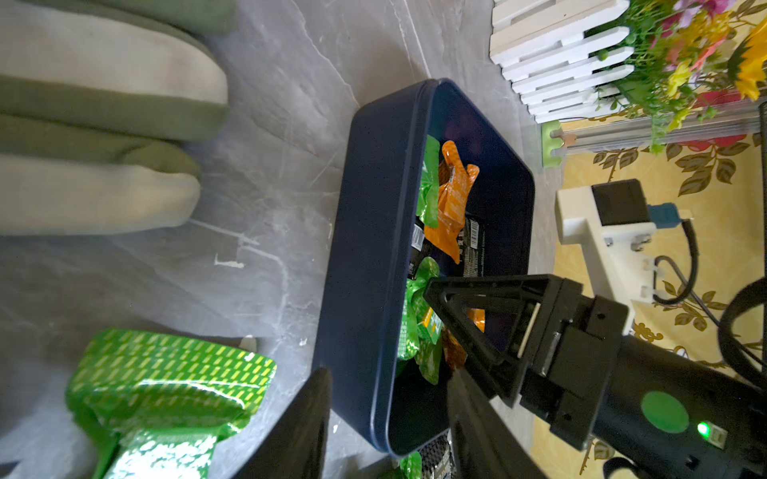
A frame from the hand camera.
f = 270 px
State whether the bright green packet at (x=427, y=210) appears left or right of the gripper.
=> right
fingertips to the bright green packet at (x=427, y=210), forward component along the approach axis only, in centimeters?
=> 12.5
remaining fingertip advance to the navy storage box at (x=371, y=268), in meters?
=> 0.055
